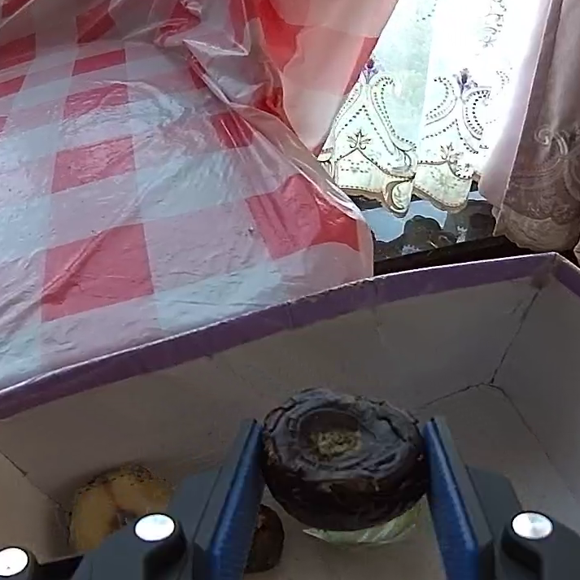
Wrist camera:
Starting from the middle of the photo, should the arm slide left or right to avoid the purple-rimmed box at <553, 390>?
left
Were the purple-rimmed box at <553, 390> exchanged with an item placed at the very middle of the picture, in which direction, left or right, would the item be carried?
right
